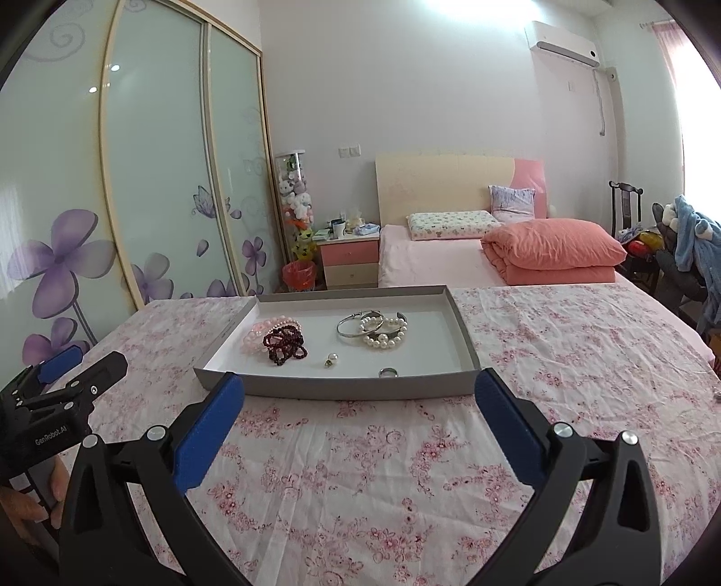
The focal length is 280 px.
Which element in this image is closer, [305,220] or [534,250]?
[534,250]

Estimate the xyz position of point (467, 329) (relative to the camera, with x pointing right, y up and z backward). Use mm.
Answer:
(126, -43, -308)

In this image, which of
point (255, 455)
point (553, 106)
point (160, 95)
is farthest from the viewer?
point (553, 106)

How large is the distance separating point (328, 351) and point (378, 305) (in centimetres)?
12.4

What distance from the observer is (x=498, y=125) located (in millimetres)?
1830

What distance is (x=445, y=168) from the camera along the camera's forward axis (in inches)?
78.57

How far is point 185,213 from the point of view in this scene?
3.910 feet

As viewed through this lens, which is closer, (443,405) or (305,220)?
(443,405)

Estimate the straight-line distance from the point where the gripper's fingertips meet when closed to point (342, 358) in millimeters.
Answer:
220

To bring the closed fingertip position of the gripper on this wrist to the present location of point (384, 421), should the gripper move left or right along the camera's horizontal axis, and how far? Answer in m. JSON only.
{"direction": "right", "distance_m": 0.022}

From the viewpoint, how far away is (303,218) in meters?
2.146

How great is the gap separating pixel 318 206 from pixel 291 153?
1.741ft

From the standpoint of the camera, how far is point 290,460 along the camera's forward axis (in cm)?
21.0

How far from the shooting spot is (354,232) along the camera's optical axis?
6.897ft

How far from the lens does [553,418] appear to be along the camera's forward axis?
0.203 meters

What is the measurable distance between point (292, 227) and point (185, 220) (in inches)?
41.85

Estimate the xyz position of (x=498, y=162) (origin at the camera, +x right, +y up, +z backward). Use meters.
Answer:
(1.144, 1.075, -1.913)

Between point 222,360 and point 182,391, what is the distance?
0.247ft

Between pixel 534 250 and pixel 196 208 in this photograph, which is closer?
pixel 534 250

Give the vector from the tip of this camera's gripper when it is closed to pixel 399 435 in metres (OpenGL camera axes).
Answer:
(0.035, -0.094, -0.099)

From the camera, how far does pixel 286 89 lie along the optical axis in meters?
1.858

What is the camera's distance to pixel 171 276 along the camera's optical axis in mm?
1102

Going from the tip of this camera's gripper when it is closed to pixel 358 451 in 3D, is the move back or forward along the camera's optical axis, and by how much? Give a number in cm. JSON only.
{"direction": "forward", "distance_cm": 8.8}

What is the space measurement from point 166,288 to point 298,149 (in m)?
1.621

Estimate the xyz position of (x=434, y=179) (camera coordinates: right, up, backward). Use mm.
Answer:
(594, 904, -2037)

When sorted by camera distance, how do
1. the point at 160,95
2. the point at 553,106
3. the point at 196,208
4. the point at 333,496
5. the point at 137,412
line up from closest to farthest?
the point at 333,496, the point at 137,412, the point at 160,95, the point at 196,208, the point at 553,106

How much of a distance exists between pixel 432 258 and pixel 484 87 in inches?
65.69
